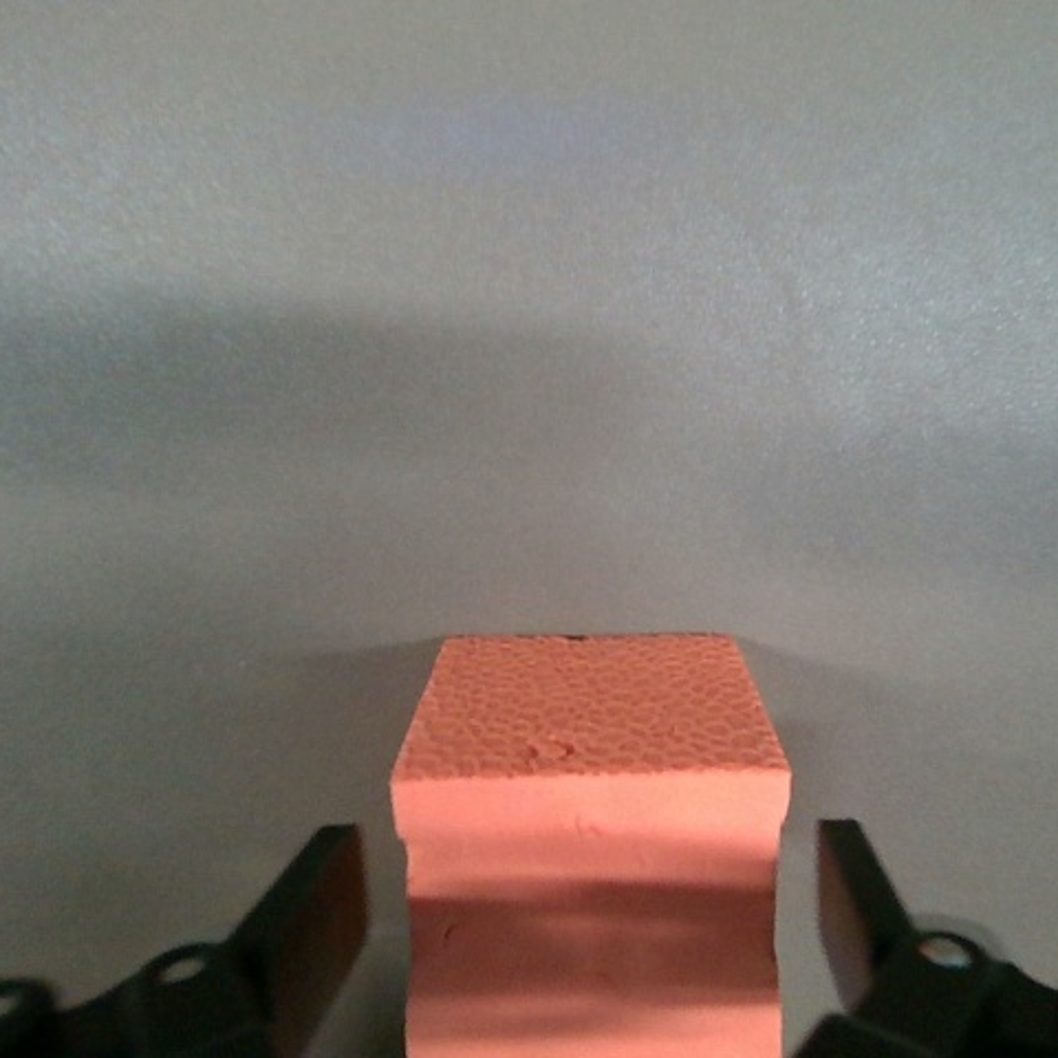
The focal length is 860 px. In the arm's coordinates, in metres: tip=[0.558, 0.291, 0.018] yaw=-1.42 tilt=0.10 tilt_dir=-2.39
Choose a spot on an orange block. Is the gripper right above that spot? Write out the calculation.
Orange block: pixel (591, 787)
Going straight down, the gripper lands at: (592, 843)
Offset right in the image: about 0.001 m
Offset up in the image: about 0.030 m
Image right, in the arm's axes = (cos(yaw), sin(yaw)) = (cos(-1.42), sin(-1.42)) = (0.150, -0.989)
Image up, in the arm's axes = (-sin(yaw), cos(yaw)) = (0.989, 0.150)
Move = offset right * image right + offset up * image up = 0.001 * (0.150, -0.989) + 0.030 * (0.989, 0.150) = (0.030, 0.004) m
New position = tip + move = (0.558, 0.291) + (0.030, 0.004) = (0.588, 0.295) m
Length of the move = sqrt(0.030^2 + 0.004^2) = 0.030 m
Lined up (within 0.02 m)? 0.030 >= 0.02, so no
